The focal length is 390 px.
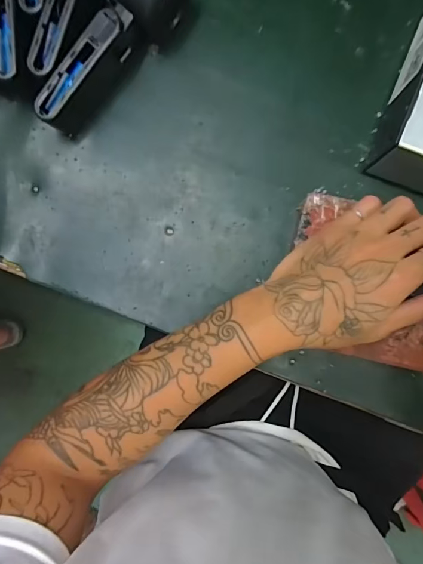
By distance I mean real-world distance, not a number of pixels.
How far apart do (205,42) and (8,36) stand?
168mm

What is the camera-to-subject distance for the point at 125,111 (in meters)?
0.387

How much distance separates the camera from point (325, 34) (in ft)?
1.220

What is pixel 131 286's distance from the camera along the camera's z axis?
0.391 meters

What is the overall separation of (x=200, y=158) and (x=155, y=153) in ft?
0.142

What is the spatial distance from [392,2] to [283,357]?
0.337 m

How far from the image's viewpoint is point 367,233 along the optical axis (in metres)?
0.285

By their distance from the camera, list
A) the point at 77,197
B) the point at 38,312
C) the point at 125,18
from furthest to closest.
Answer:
1. the point at 38,312
2. the point at 77,197
3. the point at 125,18

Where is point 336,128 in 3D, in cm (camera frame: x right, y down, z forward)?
(11.9, -14.4, 37.6)

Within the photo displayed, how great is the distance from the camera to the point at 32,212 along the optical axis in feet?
1.298

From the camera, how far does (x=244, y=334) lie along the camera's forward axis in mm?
296

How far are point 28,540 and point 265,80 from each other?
420 mm

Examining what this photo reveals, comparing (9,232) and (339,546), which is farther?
(9,232)

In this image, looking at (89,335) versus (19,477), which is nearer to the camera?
(19,477)

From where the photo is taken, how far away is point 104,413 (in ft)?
1.040

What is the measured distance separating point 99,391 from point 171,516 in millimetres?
117

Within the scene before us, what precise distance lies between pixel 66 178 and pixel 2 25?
0.408 feet

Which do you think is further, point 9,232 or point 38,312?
point 38,312

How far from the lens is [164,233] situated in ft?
1.275

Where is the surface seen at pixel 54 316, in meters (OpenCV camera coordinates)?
(-0.451, 0.104, 1.147)

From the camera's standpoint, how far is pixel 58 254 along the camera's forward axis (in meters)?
0.394

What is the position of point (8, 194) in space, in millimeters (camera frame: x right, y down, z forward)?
(-197, -83, 403)

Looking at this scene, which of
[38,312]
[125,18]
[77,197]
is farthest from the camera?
[38,312]
